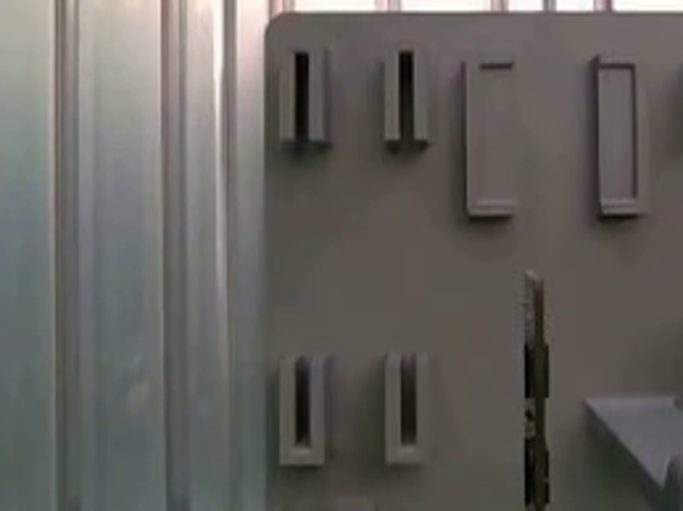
From the viewpoint of this photo, point (373, 122) is 0.377 m away.
Compared with point (626, 441), point (11, 422) is farther from the lens by 0.086 m.
The actual distance between point (373, 122) and point (626, 441) is close to 0.144 m.
Looking through the camera, point (420, 214) is about 0.376 m away.
Relative to the camera, point (663, 317) sits at a depth of 0.370 m.
